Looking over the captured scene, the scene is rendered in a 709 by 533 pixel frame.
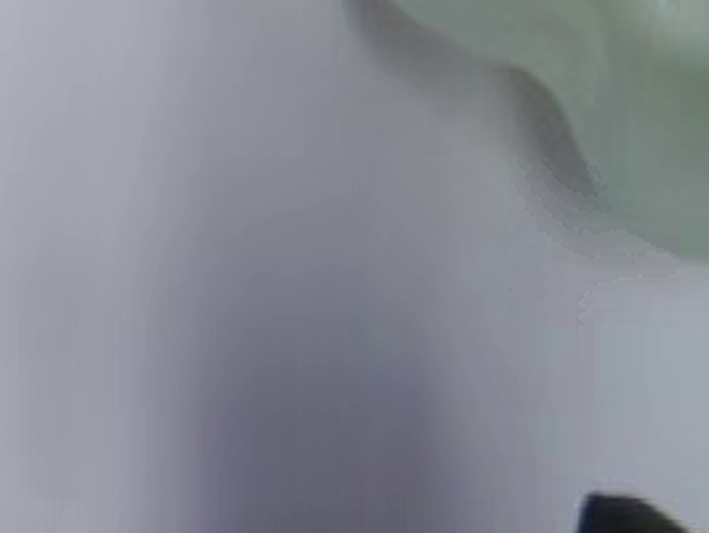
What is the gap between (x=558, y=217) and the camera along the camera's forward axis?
287mm

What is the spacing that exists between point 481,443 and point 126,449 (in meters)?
0.076

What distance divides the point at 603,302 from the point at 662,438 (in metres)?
0.032

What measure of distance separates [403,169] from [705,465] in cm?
9.0

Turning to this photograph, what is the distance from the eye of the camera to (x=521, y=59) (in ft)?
0.846

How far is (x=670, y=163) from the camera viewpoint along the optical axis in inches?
10.80

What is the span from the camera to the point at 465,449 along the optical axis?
288 mm

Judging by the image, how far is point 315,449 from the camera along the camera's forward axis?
0.930ft

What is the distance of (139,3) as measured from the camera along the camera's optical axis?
0.271 meters

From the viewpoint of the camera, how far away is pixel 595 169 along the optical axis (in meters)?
0.275

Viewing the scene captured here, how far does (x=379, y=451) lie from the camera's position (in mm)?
286

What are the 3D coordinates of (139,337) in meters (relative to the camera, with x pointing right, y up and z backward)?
(-0.045, -0.015, -0.276)

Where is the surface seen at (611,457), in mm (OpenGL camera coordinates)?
(54, -41, -293)

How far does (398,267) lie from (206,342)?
1.73 inches

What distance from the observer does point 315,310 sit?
0.281 metres

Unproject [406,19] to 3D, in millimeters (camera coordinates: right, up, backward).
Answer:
(11, 52, -279)

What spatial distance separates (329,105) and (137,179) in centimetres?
4.4

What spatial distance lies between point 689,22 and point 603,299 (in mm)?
59
